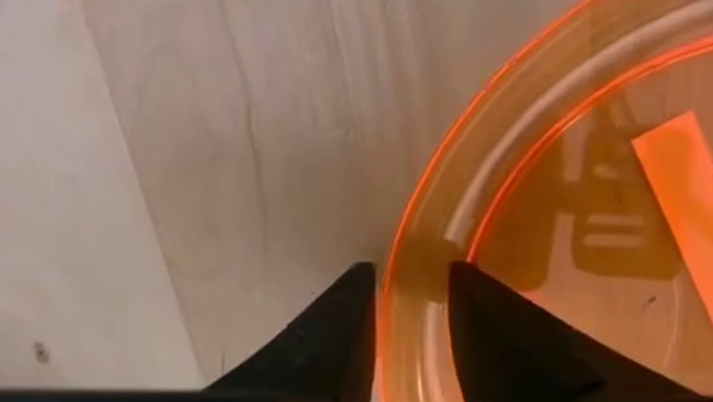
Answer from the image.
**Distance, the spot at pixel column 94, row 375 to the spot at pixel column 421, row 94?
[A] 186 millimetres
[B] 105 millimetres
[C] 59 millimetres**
[B] 105 millimetres

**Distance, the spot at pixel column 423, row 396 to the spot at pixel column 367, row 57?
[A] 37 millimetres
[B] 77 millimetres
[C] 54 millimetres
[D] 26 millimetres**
[B] 77 millimetres

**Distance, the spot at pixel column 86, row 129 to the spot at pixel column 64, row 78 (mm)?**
11 millimetres

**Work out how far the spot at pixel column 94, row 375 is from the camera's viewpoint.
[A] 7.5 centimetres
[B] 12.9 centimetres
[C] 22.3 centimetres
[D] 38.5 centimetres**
[B] 12.9 centimetres

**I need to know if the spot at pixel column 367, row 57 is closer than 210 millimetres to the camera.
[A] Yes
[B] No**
[A] Yes

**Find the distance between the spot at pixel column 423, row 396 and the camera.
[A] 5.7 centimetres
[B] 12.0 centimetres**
[B] 12.0 centimetres

